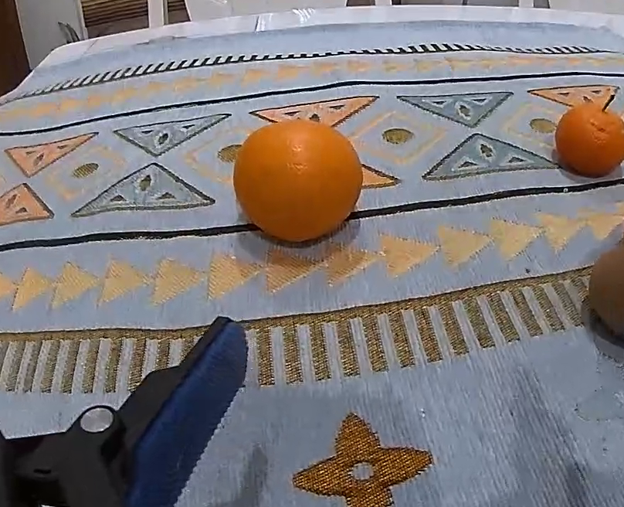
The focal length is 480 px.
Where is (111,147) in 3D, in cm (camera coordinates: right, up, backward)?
(-13.9, 6.5, -29.9)

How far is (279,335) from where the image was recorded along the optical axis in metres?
0.19

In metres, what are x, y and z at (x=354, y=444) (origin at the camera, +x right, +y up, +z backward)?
(0.011, -0.066, -0.155)

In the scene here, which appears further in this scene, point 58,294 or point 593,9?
point 593,9

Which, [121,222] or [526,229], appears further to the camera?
[121,222]

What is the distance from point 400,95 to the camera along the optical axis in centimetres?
31.5

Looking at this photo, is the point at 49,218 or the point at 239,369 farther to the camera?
the point at 49,218

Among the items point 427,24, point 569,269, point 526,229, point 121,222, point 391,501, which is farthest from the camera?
point 427,24

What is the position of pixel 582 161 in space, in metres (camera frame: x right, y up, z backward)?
(0.153, 0.051, -0.237)

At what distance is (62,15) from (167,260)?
189.0 cm

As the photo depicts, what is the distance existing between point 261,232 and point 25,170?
0.632 ft

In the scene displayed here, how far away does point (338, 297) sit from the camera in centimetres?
20.1

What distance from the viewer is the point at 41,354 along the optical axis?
0.19 m

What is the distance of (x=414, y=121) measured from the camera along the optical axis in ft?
0.96

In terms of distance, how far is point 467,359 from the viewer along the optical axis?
17.2 centimetres

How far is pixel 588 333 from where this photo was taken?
172mm

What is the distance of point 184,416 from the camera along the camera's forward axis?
8.5 centimetres

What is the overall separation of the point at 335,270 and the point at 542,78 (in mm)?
246

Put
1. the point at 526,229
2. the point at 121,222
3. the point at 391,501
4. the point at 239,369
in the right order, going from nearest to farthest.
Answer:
the point at 239,369 → the point at 391,501 → the point at 526,229 → the point at 121,222

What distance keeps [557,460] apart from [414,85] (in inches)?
10.69

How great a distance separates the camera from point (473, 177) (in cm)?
25.1

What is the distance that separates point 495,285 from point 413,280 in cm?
3.6

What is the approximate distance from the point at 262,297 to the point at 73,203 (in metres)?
0.14
